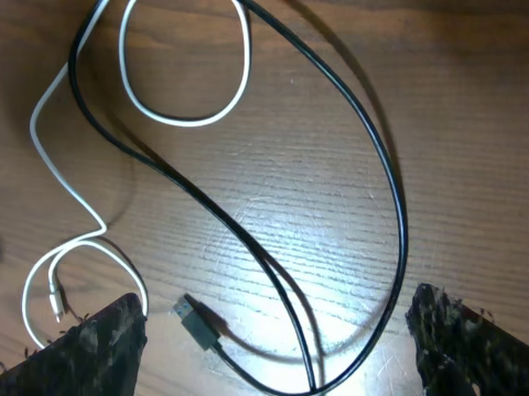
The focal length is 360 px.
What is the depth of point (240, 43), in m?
0.214
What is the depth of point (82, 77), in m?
0.250
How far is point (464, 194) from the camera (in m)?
0.195
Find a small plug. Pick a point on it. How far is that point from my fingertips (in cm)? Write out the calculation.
Where the fingertips would meet: at (267, 327), depth ≈ 9.5 cm
Small plug: at (206, 336), depth ≈ 25.4 cm
Forward = object depth − fingertip depth = 25.4 − 9.5 = 15.9 cm
Right of the fingertips ≈ -4.3 cm
Down from the fingertips ≈ 6.5 cm
Total distance = √(forward² + right² + down²) = √(15.9² + (-4.3)² + 6.5²) = 17.7 cm
